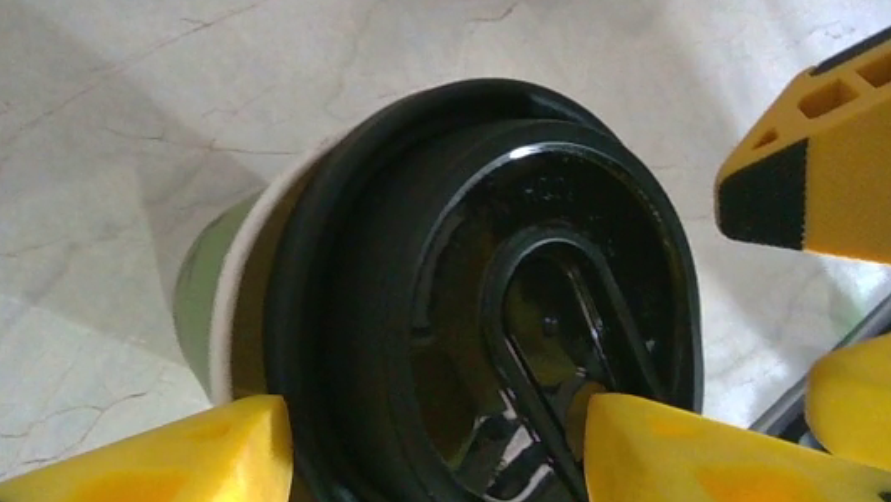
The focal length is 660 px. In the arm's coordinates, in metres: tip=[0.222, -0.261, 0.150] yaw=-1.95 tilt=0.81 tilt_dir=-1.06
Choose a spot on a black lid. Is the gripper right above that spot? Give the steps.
Black lid: at (485, 321)
Spot straight below the gripper: (434, 430)
Offset right in the image ≈ 0.009 m
Offset up in the image ≈ 0.014 m
Image right, in the arm's axes = (cos(yaw), sin(yaw)) = (cos(-1.95), sin(-1.95)) = (-0.370, -0.929)
Image up, in the arm's axes = (-sin(yaw), cos(yaw)) = (0.929, -0.370)
Move = offset right × image right + offset up × image up = 0.009 × (-0.370, -0.929) + 0.014 × (0.929, -0.370) = (0.010, -0.014) m
Target = tip + move = (0.222, -0.261) + (0.010, -0.014) = (0.232, -0.275) m
Distance to move = √(0.010² + (-0.014)²) = 0.017 m
Lined up (within 0.02 m)? 0.017 < 0.02, so yes
